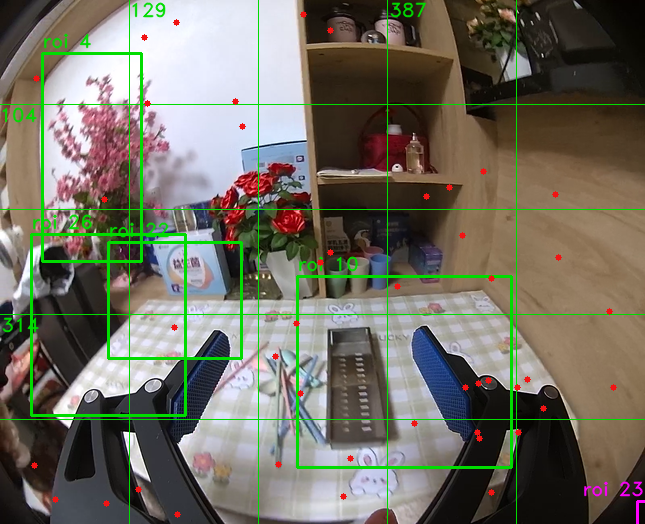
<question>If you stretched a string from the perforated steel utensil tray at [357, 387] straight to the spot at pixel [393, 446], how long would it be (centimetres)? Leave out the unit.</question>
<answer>14.8</answer>
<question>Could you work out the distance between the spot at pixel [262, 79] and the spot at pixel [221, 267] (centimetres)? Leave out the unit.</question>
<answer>77.3</answer>
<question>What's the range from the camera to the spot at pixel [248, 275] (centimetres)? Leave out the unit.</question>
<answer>99.9</answer>
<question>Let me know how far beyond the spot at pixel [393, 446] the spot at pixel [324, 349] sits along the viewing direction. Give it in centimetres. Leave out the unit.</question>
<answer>24.0</answer>
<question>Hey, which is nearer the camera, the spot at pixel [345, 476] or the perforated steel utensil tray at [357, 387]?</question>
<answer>spot at pixel [345, 476]</answer>
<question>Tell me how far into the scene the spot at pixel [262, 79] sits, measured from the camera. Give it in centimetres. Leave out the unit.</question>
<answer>78.2</answer>
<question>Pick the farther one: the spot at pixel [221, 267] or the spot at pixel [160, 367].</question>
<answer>spot at pixel [221, 267]</answer>
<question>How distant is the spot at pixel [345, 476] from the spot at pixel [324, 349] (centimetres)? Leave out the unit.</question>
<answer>30.8</answer>
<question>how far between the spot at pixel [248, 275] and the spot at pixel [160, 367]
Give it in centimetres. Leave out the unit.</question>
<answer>55.9</answer>
